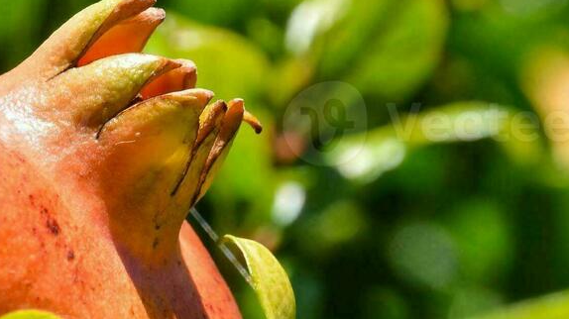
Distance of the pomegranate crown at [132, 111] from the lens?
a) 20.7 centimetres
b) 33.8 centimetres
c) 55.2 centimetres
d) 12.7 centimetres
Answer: b)
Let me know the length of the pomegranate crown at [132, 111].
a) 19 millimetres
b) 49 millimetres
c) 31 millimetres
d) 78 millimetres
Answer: c)
